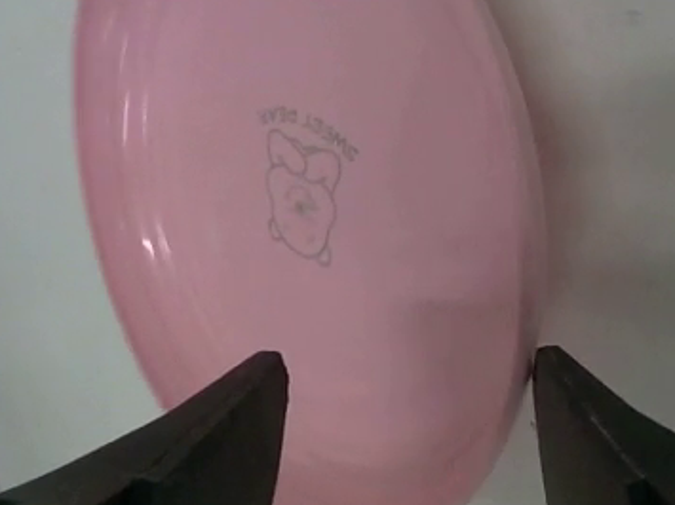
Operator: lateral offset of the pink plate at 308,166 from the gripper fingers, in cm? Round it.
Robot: That's 3 cm to the left.
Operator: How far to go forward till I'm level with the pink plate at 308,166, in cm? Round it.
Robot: Roughly 8 cm ahead of the tips.
